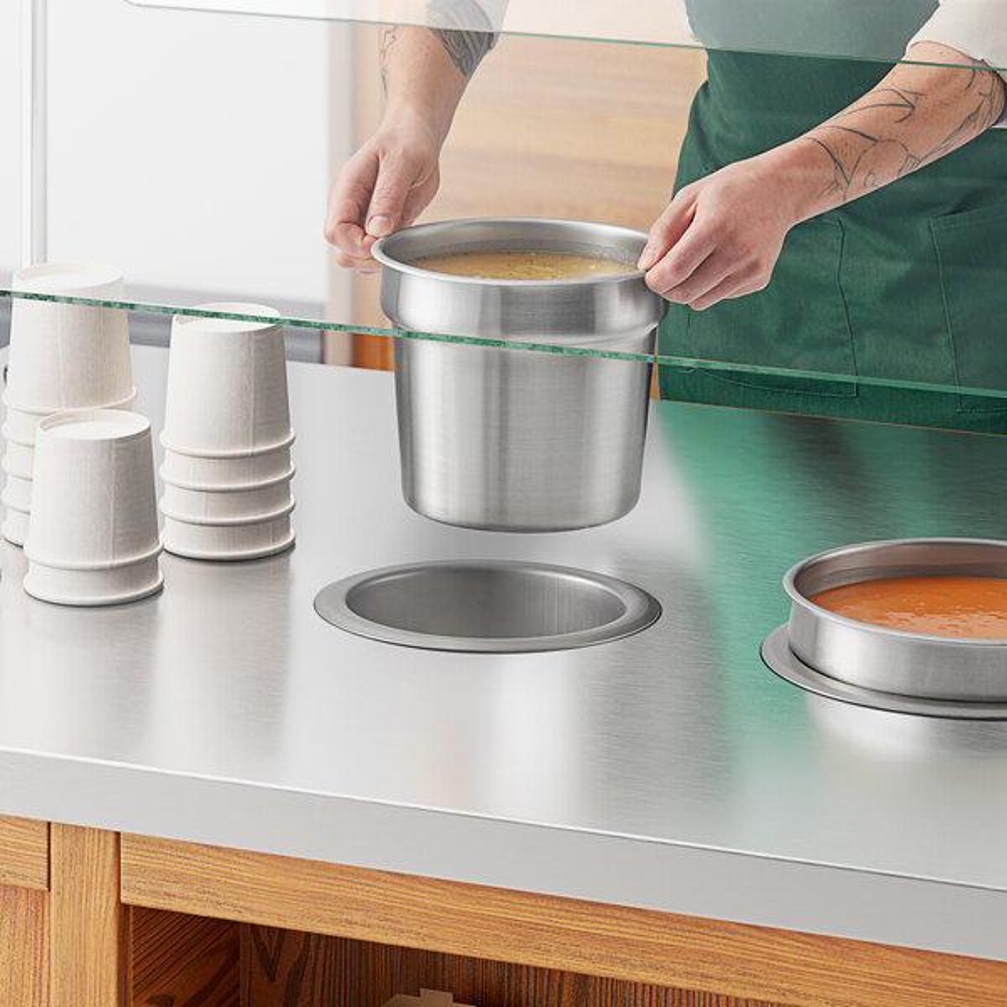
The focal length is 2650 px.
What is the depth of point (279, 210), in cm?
185.2
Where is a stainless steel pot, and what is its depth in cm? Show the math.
Pixel: (519, 396)
Edge pixels: (495, 222), (542, 531)
Size in pixels = √((542 − 495)² + (531 − 222)²) = 313 px
True size ≈ 24.8 cm
Depth = focal length × true size ÷ size in pixels = 2650 × 24.8 ÷ 313 = 210.0 cm
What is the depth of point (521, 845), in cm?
183.3
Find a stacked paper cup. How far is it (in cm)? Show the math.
Pixel: (229, 438)
Edge pixels: (225, 556), (229, 304)
Size in pixels = √((229 − 225)² + (556 − 304)²) = 252 px
True size ≈ 21.5 cm
Depth = focal length × true size ÷ size in pixels = 2650 × 21.5 ÷ 252 = 226.1 cm
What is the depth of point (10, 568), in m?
2.247
